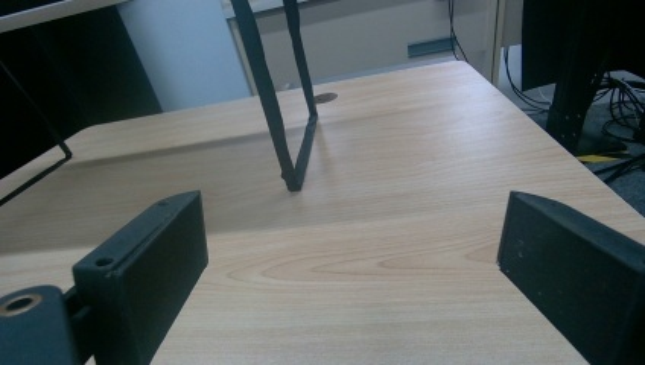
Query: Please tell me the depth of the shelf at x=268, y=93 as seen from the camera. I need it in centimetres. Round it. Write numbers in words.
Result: twenty-five centimetres
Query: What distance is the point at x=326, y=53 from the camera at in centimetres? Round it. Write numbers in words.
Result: one hundred sixty-five centimetres
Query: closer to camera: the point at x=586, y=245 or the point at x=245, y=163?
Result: the point at x=586, y=245
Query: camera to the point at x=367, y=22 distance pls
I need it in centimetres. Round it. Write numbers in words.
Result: one hundred fifty-five centimetres
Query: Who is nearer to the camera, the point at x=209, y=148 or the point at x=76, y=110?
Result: the point at x=209, y=148
